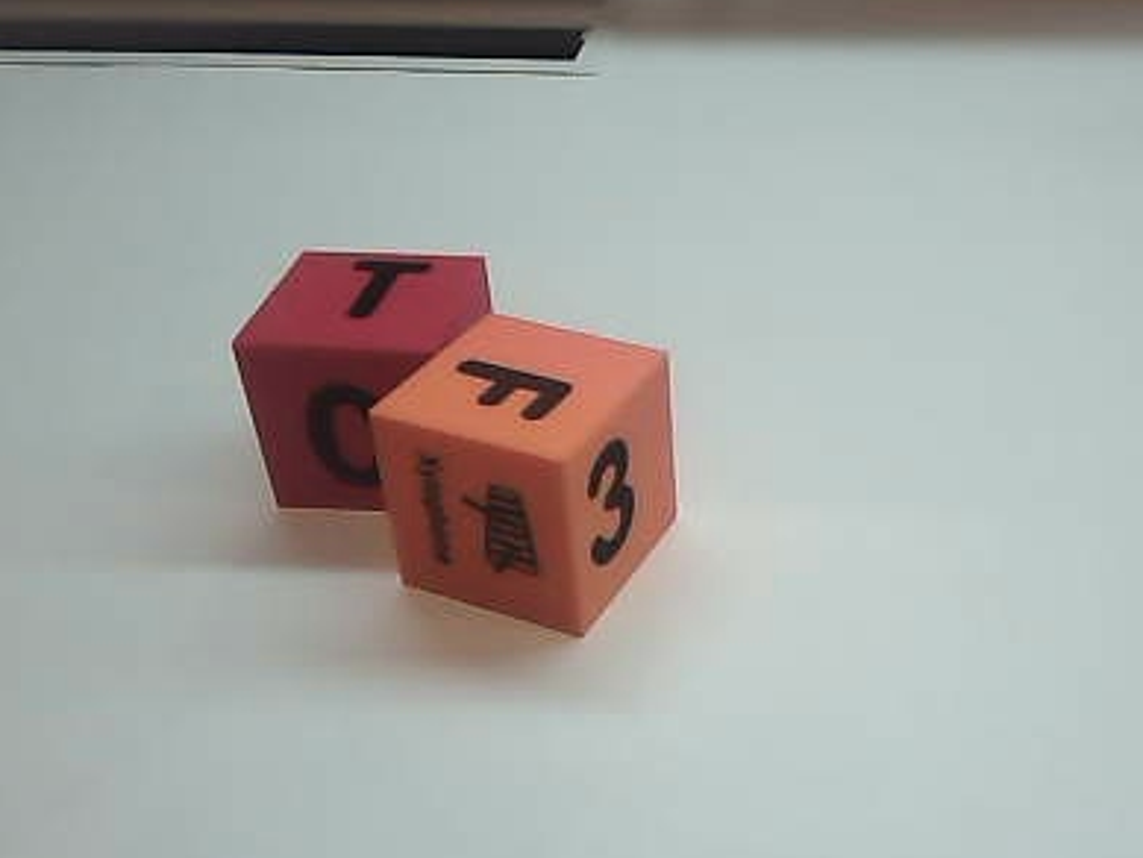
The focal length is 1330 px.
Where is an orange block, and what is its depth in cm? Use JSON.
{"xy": [527, 448], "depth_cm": 28.7}
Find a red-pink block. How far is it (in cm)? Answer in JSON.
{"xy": [351, 324], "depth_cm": 33.2}
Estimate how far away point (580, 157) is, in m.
0.543
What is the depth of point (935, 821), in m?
0.266
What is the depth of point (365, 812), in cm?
27.1
